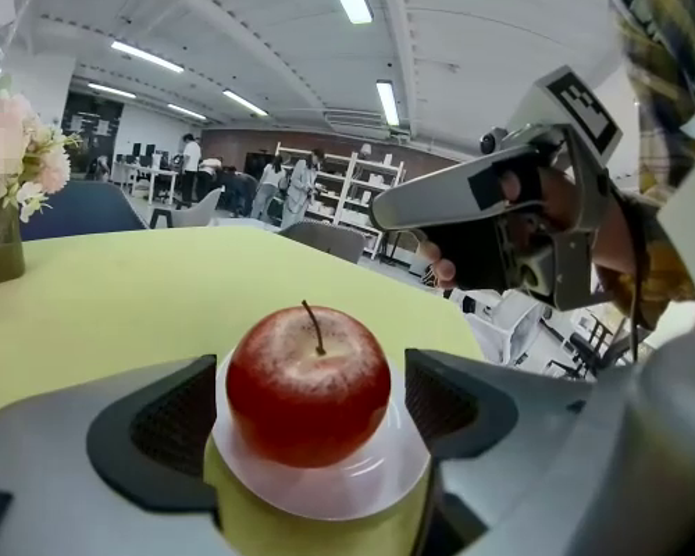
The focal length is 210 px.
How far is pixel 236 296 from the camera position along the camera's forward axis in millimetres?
231

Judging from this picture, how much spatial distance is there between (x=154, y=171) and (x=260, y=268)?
193.31 inches

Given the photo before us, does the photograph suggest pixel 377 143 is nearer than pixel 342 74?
No

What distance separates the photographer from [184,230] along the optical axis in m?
0.358

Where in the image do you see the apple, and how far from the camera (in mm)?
(310,382), 66 mm

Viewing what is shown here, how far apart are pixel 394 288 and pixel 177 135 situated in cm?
716.5

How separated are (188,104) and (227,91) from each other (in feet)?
7.815

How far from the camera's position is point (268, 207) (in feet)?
11.791

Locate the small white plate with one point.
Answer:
[321, 489]

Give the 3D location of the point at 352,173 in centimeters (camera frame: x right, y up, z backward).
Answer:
(14.7, 215.9, -403.1)

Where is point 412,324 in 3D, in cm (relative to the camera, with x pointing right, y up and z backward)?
(9.8, -7.1, -31.7)

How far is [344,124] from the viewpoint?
12.310 ft

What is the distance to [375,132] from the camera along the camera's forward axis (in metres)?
3.837

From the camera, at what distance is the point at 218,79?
2626mm

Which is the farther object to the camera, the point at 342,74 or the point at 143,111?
the point at 143,111

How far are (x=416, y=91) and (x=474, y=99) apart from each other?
2.813 ft

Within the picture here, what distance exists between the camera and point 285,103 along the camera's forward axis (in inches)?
142.16

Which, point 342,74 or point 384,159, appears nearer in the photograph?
point 342,74

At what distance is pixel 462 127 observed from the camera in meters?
3.065
